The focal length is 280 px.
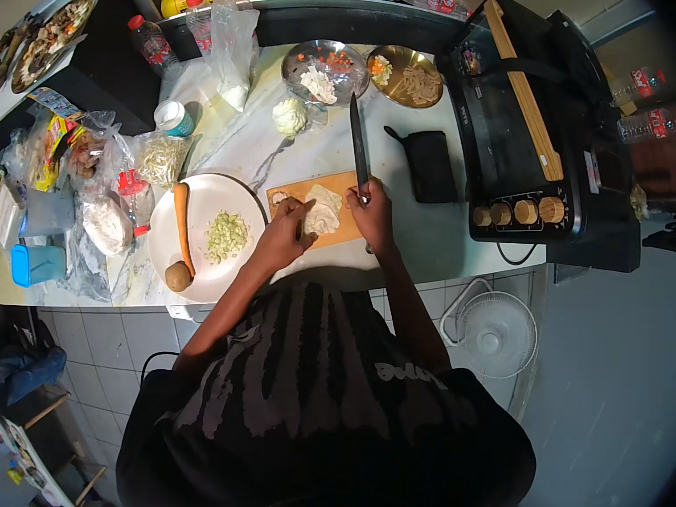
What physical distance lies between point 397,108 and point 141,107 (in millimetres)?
614

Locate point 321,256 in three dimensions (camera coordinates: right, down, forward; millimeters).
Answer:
(-34, 6, 548)

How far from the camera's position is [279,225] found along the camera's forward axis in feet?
1.465

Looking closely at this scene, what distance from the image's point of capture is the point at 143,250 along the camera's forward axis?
0.490 m

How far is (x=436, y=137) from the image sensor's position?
56.7 cm

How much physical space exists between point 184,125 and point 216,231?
0.766 feet

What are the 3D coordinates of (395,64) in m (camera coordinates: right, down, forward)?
(0.154, -0.464, 0.549)

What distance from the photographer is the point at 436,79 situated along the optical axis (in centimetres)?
55.2

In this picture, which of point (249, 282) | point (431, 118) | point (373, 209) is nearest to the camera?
point (249, 282)

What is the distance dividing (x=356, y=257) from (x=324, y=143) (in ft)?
0.810

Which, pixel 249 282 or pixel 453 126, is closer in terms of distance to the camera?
pixel 249 282

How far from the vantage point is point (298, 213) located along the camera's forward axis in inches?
18.44

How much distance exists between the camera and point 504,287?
1.643 m

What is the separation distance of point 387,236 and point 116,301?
0.615 meters

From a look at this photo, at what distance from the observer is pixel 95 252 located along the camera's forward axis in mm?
468

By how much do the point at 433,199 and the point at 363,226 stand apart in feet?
0.729

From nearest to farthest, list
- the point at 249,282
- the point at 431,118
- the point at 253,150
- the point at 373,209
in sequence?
the point at 249,282
the point at 373,209
the point at 253,150
the point at 431,118

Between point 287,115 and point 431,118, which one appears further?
point 431,118

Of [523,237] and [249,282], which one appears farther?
[523,237]

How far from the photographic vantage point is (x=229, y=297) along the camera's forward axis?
41.2 cm

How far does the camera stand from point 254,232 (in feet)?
1.695

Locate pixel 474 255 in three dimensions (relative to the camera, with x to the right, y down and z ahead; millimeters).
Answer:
(331, 4, 607)

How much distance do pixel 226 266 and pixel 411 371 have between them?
40.5cm
